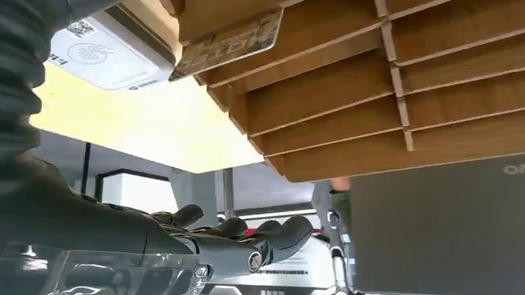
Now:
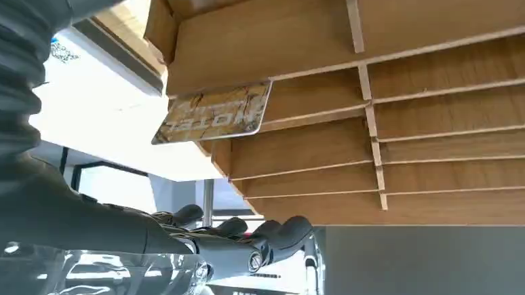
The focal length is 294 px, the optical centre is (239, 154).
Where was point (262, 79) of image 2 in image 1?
[273, 6]
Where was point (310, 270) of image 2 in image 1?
[337, 261]
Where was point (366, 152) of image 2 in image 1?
[386, 85]
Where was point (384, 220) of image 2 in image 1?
[411, 163]
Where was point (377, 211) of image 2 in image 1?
[403, 154]
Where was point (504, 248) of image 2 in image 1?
out of view
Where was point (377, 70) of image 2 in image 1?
out of view
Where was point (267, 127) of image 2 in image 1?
[282, 70]
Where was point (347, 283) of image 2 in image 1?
[378, 245]
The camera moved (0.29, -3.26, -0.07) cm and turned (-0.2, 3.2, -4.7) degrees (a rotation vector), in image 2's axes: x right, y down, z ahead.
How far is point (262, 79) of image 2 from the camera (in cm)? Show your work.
In image 1: (273, 6)
Lens distortion: small
With the camera's turn undone = (273, 6) rotated by (0.2, -3.2, 4.7) degrees = (268, 8)
Parallax in y = 8 − 79 = -71 px
Pixels from centre = 8 − 154 = -146 px
Depth = (focal length × move down − pixels from centre × move ahead) ÷ parallax = (294 × (-3.26) − (-146) × (-0.07)) ÷ (-71) = (-958.44 − 10.22) ÷ (-71) = -968.66 ÷ (-71) = 13.6 cm
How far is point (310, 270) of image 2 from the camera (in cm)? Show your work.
In image 1: (337, 261)
Lens distortion: small
With the camera's turn undone = (337, 261) rotated by (0.2, -3.2, 4.7) degrees = (310, 265)
Parallax in y = 265 − 270 = -5 px, too small to triangulate
Depth by eye ≈ 207.3 cm
